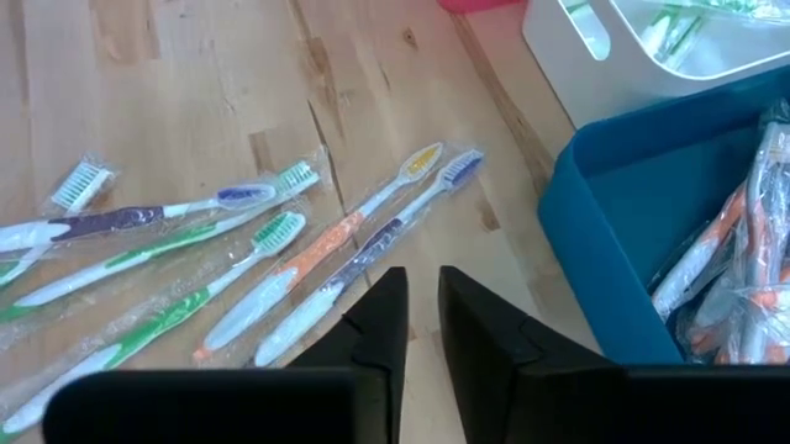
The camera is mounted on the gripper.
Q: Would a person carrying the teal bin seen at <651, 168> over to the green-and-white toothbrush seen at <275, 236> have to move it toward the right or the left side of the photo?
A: left
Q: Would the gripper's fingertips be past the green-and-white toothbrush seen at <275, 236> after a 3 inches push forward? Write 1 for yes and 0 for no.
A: 0
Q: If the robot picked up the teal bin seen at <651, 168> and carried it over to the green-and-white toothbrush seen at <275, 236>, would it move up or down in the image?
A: down
